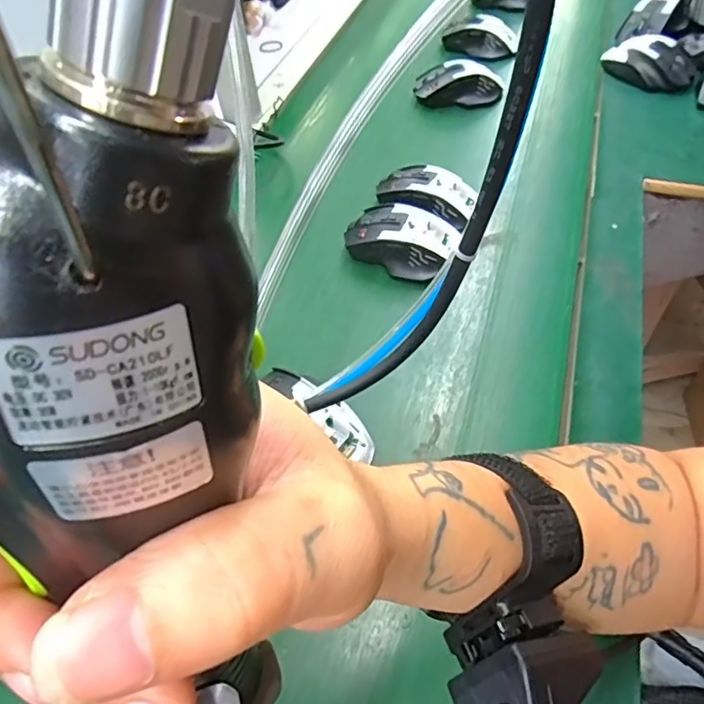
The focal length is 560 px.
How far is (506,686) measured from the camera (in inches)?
7.37

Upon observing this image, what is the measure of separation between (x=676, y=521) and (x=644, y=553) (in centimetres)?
2.8

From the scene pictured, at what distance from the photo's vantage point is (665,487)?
26.4cm

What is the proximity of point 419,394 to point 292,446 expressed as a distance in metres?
0.34

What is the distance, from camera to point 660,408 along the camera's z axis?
127.8 centimetres

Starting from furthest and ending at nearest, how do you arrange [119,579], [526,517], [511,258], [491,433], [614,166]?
[614,166]
[511,258]
[491,433]
[526,517]
[119,579]

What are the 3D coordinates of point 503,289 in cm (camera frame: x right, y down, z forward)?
(14.2, -5.8, 52.3)

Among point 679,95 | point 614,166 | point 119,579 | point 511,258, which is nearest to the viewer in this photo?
point 119,579

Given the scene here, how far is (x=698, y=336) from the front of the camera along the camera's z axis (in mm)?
1424

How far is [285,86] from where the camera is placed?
76.7 cm

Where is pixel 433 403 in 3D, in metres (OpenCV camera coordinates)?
(0.065, 0.041, 0.446)

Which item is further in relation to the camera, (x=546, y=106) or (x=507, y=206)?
(x=546, y=106)

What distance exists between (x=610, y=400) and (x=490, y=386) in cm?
9.0

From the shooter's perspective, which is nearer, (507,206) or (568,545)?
(568,545)

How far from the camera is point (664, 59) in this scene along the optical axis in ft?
2.27

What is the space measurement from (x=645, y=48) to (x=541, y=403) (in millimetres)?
547

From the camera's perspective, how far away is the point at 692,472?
0.918 feet

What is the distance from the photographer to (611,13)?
946 millimetres

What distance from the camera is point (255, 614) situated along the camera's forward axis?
0.09m

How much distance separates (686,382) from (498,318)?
39.77 inches

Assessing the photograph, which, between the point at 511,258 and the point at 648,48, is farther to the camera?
the point at 648,48

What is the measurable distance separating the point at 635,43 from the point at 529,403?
22.08 inches

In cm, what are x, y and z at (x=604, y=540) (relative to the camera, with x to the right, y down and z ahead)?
(10.6, 7.9, 23.3)
